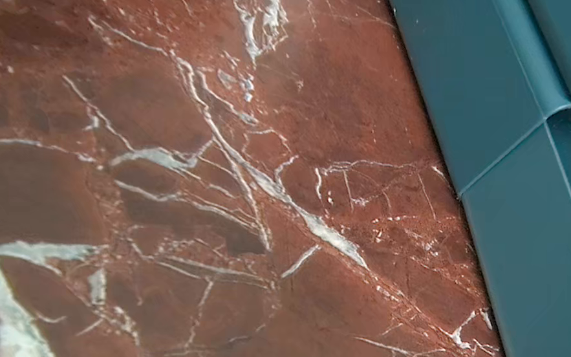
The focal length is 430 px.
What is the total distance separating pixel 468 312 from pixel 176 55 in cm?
17.0

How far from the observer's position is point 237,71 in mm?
218

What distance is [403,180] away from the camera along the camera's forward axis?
0.719ft

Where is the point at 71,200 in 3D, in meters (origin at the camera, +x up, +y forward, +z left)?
(-0.009, 0.165, 0.069)

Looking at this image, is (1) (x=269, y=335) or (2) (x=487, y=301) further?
(2) (x=487, y=301)

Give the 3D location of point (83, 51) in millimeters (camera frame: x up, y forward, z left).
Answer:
(43, 197, 73)

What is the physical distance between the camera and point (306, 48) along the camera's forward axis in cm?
24.3

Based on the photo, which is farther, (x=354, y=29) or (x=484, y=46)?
(x=354, y=29)

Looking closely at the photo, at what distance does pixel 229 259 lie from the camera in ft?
0.558

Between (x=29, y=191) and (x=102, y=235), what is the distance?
0.081 ft

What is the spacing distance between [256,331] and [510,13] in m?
0.164

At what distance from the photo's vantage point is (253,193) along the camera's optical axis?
18.8 centimetres

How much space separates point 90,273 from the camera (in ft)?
0.507

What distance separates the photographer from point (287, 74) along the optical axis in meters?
0.228

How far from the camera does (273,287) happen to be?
6.65 inches

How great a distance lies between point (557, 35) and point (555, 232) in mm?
74

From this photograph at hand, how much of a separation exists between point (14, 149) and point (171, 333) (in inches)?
3.00

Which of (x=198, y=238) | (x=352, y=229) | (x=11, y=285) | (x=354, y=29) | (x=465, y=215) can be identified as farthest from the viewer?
(x=354, y=29)

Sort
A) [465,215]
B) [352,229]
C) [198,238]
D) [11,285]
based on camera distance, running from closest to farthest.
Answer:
[11,285] → [198,238] → [352,229] → [465,215]

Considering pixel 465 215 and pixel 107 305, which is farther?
pixel 465 215

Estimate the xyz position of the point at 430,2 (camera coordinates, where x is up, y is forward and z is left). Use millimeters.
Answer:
(88, 240, -79)

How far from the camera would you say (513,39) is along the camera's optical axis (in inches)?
7.22

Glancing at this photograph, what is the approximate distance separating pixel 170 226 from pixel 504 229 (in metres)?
0.141
